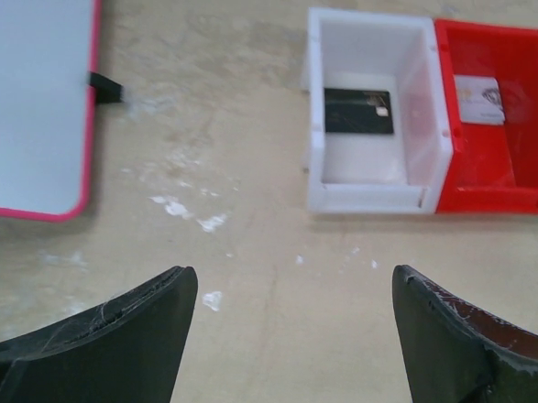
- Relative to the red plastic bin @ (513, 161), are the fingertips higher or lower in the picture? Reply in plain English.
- In the picture, the fingertips appear lower than the red plastic bin @ (513, 161).
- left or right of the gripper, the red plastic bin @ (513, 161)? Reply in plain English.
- Pretty sure it's right.
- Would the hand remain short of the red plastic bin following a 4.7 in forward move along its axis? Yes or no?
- yes
